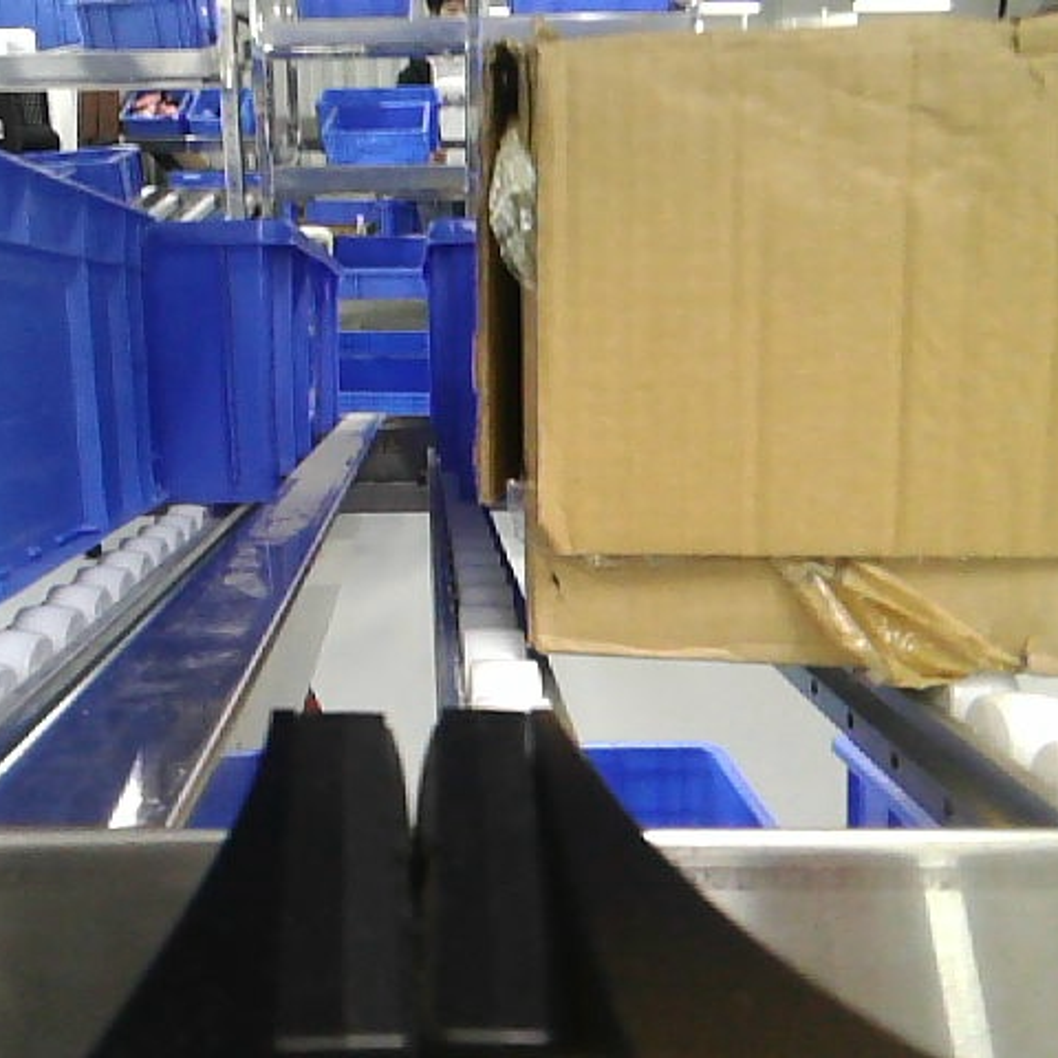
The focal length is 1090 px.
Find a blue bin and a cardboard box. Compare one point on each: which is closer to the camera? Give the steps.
Blue bin: at (232, 353), depth ≈ 64.5 cm
Cardboard box: at (816, 325), depth ≈ 32.3 cm
Compare the depths: 32.3 < 64.5
Closer: cardboard box
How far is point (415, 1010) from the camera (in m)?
0.07
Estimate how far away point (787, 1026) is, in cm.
6.7
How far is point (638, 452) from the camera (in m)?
0.33
